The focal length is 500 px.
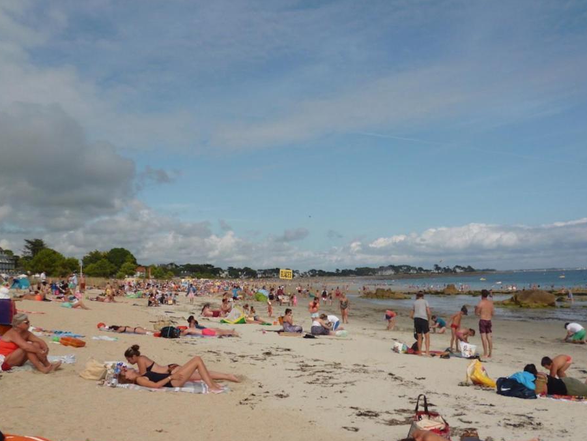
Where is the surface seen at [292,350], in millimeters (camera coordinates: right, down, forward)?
(-4, 3691, 13952)

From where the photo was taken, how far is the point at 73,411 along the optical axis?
7.03 m

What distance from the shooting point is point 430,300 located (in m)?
53.4

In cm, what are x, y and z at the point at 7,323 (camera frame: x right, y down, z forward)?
(-634, 231, 1151)

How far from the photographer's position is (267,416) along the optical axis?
7.53m

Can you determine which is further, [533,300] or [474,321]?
[533,300]

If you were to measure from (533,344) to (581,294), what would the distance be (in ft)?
135

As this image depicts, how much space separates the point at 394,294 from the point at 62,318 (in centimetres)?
4616

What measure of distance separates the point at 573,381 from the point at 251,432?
5.96 meters

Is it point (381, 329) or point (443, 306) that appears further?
point (443, 306)

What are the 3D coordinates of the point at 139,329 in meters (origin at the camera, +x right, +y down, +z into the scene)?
(-4.81, 3.46, 15.94)

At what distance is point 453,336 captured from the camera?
577 inches

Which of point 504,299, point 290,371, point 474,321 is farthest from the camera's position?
point 504,299

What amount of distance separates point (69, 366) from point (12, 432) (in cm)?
410

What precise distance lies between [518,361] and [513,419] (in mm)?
6579

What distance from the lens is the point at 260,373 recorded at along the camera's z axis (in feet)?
35.1

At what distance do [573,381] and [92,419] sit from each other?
7.97m

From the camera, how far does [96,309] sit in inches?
924

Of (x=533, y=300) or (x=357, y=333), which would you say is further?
(x=533, y=300)

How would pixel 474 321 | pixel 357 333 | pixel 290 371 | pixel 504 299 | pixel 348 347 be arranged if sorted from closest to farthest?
pixel 290 371 → pixel 348 347 → pixel 357 333 → pixel 474 321 → pixel 504 299

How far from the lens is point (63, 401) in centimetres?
745

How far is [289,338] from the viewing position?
1646 cm

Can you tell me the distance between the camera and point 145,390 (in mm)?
8621
